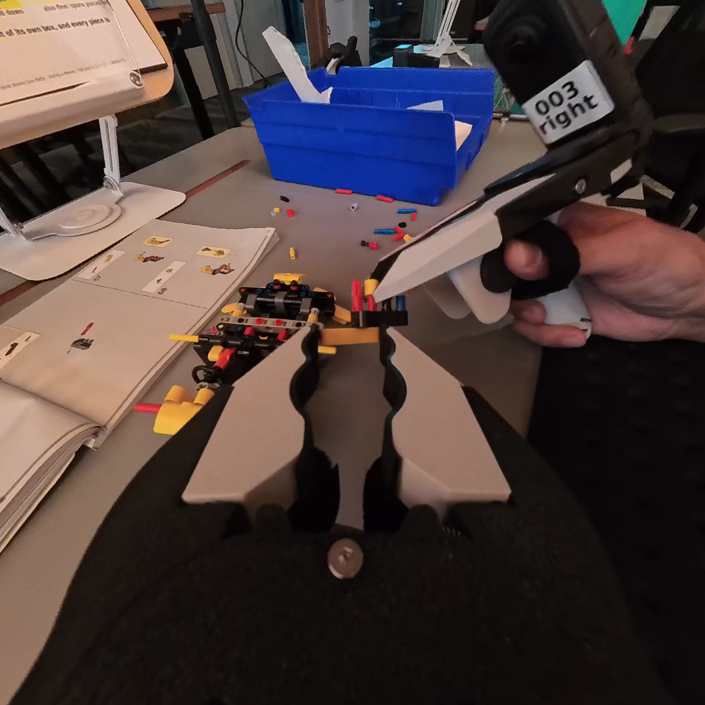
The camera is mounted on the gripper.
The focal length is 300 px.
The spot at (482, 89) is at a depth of 42 centimeters.
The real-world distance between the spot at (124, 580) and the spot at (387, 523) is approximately 14 centimeters.
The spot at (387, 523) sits 17 centimeters from the camera.
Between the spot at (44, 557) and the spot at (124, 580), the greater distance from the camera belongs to the spot at (44, 557).
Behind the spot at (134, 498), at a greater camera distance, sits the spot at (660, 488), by 9 centimeters.
